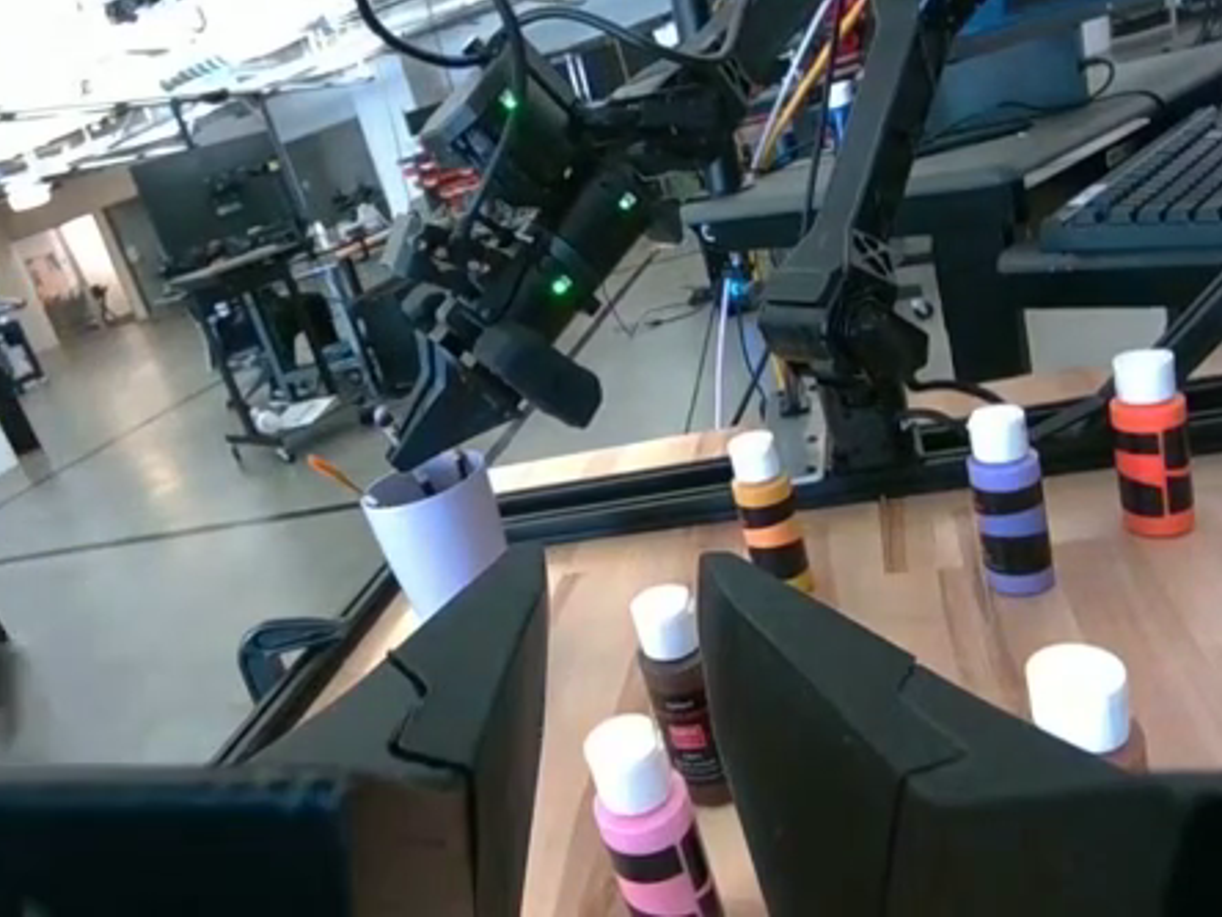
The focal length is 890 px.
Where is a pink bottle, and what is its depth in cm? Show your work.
Position in the image: (648, 824)
Opposite edges: (604, 835), (691, 809)
Size in pixels = sqrt((691 - 604)^2 + (835 - 809)^2) = 91 px
Physical size: about 3.1 cm
Depth = focal length * physical size / size in pixels = 890 * 3.1 / 91 = 30.3 cm
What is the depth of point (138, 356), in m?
5.909
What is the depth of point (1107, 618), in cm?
43.2
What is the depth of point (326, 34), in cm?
530.6
